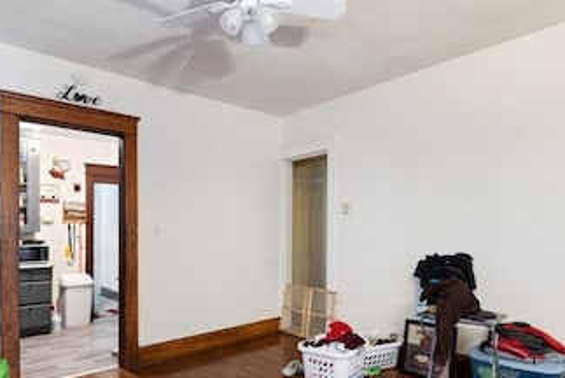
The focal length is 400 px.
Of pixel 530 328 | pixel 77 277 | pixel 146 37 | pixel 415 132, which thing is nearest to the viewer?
pixel 530 328

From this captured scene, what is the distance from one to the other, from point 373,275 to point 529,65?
2167 mm

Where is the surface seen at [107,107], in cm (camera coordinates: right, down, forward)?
(-148, -66, 369)

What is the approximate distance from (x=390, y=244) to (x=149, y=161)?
2393 mm

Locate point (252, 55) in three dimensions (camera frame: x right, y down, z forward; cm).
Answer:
(-21, -101, 333)

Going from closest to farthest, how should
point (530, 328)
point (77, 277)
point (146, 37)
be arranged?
point (530, 328)
point (146, 37)
point (77, 277)

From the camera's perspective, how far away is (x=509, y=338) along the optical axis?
8.38 feet

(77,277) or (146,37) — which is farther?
(77,277)

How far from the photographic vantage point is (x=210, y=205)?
4310 mm

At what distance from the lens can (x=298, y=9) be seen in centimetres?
205

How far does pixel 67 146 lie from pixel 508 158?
18.6ft

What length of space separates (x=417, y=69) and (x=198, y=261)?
109 inches

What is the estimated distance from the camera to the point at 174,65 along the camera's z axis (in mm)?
3556

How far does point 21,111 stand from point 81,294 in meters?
2.84

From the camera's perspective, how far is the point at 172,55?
336 centimetres

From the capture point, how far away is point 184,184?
4130 millimetres

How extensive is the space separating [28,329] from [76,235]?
5.66ft

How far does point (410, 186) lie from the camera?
3629 mm

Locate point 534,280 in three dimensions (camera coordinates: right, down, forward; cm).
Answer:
(185, 69, 278)

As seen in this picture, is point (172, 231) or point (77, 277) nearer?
point (172, 231)

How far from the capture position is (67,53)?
3.38m

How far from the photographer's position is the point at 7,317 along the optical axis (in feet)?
9.93

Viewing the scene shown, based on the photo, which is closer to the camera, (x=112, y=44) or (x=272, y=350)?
(x=112, y=44)
